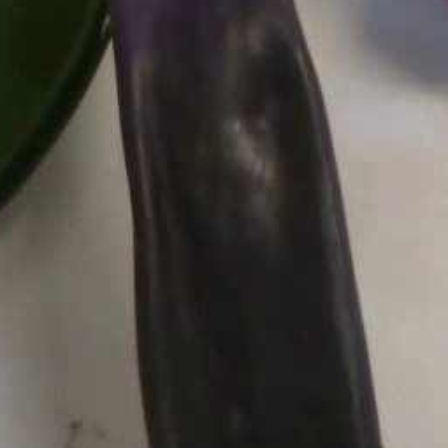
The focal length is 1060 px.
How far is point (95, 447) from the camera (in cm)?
26.9
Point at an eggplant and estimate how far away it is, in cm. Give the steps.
Pixel: (253, 361)
Edge pixels: (137, 302), (352, 274)
Span in pixels = sqrt((352 - 137)^2 + (302 - 274)^2) = 217 px
Physical span: about 3.3 cm
Depth = focal length * physical span / span in pixels = 1060 * 3.3 / 217 = 16.1 cm
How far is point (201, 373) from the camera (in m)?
0.159
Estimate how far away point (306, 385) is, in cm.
15.8
